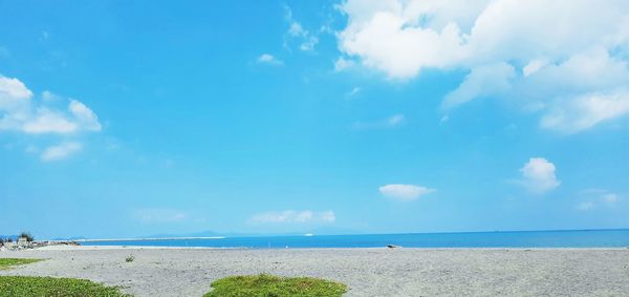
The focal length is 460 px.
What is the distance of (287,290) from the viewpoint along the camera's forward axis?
74.6 feet

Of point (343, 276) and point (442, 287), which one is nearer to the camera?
point (442, 287)

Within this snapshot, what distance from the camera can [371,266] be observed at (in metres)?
36.3

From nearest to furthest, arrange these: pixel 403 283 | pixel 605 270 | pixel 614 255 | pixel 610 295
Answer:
1. pixel 610 295
2. pixel 403 283
3. pixel 605 270
4. pixel 614 255

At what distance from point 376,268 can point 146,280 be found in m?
16.3

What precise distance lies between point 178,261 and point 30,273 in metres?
13.0

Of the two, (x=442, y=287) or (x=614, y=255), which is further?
(x=614, y=255)

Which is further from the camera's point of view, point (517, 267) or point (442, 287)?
point (517, 267)

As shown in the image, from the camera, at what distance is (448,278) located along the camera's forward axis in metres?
28.0

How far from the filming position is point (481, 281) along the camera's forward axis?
86.8 ft

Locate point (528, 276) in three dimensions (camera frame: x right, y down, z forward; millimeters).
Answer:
(13300, 7934, 28391)

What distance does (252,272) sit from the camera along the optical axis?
34.1 meters

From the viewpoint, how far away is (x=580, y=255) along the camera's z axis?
143 feet

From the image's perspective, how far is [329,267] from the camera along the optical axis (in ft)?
120

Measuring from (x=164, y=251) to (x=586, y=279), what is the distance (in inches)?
2139

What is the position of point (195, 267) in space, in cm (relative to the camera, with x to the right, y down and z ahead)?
(-991, 987, 3812)

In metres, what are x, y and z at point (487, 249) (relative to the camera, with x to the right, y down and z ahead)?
(21.50, 12.47, 56.72)

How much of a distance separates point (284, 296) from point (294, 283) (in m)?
3.03

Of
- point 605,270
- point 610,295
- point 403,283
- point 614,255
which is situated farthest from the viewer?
point 614,255

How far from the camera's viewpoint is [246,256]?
5228 centimetres

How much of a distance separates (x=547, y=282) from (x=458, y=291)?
245 inches

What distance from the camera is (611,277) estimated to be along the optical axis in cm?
2734

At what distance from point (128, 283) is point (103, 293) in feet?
15.1
